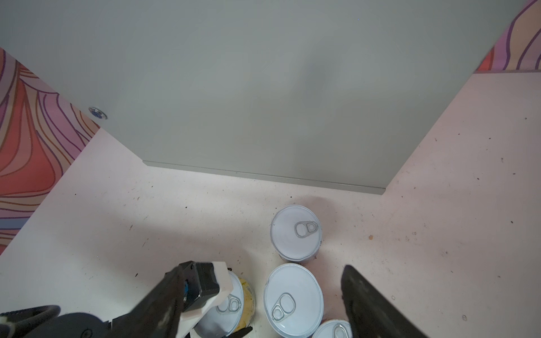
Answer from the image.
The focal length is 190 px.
The distance between the lens and pixel x=358, y=148 is 24.8 cm.
The distance between the lens and pixel x=381, y=236 is 30.1 cm.
The distance between the lens and pixel x=292, y=57 is 17.0 cm.
The distance between the lens and pixel x=188, y=226 is 38.2 cm.
The distance between the lens and pixel x=241, y=49 is 17.5 cm.
The distance between the lens and pixel x=378, y=257 is 28.8 cm.
